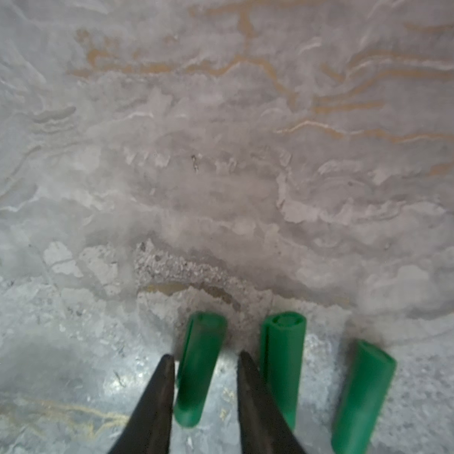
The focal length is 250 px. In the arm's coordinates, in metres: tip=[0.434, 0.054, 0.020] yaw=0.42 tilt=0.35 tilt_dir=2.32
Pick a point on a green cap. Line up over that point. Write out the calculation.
Green cap: at (205, 328)
Going straight down, the gripper lands at: (209, 368)
Gap right in the picture: about -0.001 m
Gap up in the picture: about 0.017 m
Picture right, in the arm's axes = (cos(yaw), sin(yaw)) = (cos(0.42), sin(0.42)) = (0.913, 0.408)
Picture up, in the arm's axes = (-sin(yaw), cos(yaw)) = (-0.408, 0.913)
Move = gap right * picture right + gap up * picture up = -0.001 * (0.913, 0.408) + 0.017 * (-0.408, 0.913) = (-0.008, 0.015) m
New position = tip + move = (0.434, 0.054) + (-0.008, 0.015) = (0.426, 0.069) m
Length of the move = sqrt((-0.008)^2 + 0.015^2) = 0.017 m
Lined up to begin with (within 0.02 m)? 0.017 < 0.02, so yes
